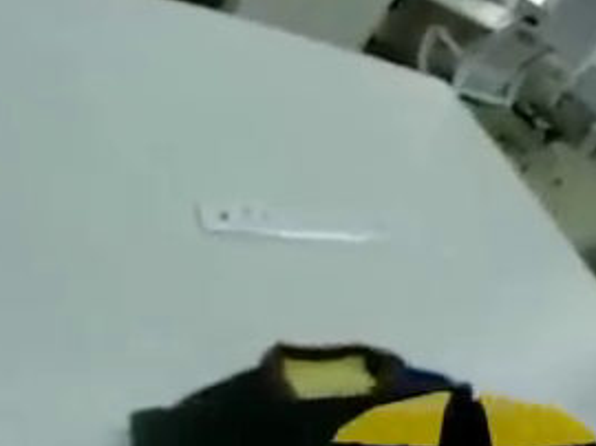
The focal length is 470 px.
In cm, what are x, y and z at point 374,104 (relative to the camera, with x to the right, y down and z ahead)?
(14.9, -23.9, 92.4)

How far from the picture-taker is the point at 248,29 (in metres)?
0.94

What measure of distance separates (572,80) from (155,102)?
356.3 cm

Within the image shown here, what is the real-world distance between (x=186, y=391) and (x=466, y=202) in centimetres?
60.7

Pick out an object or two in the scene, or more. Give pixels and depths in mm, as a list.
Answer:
- faint pale strip (277, 219): 577 mm

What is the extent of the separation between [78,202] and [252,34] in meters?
0.60

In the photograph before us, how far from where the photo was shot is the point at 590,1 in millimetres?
3283

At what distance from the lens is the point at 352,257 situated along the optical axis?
1.903 ft

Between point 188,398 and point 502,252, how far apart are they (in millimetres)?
565

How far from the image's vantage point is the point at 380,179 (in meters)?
0.73

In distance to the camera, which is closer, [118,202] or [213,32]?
[118,202]

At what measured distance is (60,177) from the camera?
47.7 cm

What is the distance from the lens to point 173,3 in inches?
34.71

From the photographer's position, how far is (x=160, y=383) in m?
0.37

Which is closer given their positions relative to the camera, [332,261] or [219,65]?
[332,261]

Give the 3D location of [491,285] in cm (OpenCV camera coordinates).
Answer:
(28.0, 9.6, 64.4)

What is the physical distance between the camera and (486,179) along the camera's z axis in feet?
2.94

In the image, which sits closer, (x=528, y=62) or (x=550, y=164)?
(x=528, y=62)
